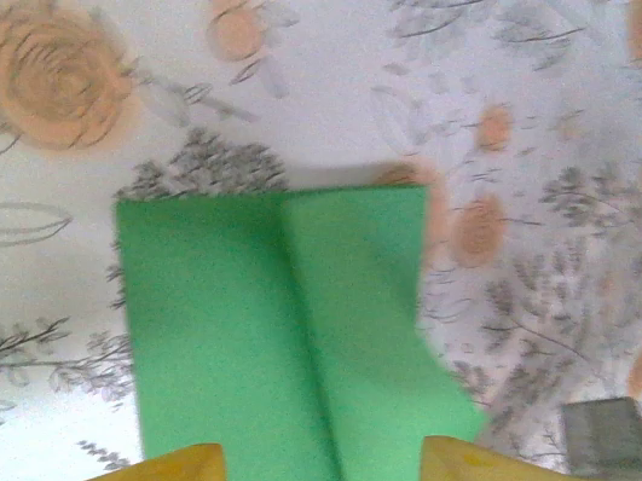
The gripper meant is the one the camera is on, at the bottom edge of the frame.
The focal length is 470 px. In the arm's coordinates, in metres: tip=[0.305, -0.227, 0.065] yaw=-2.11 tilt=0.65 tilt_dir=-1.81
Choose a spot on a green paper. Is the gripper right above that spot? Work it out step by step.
Green paper: at (318, 387)
Going straight down, the gripper lands at: (217, 375)
Gap right in the image ~ 0.033 m
Gap up in the image ~ -0.013 m
Image right, in the arm's axes = (cos(yaw), sin(yaw)) = (cos(-2.11), sin(-2.11)) = (-0.513, -0.858)
Image up, in the arm's axes = (-sin(yaw), cos(yaw)) = (0.858, -0.513)
Move = gap right * image right + gap up * image up = 0.033 * (-0.513, -0.858) + (-0.013) * (0.858, -0.513) = (-0.028, -0.022) m
Target = tip + move = (0.305, -0.227) + (-0.028, -0.022) = (0.277, -0.249) m
Distance to move = sqrt((-0.028)**2 + (-0.022)**2) = 0.036 m
Lined up (within 0.02 m)? 0.036 >= 0.02, so no
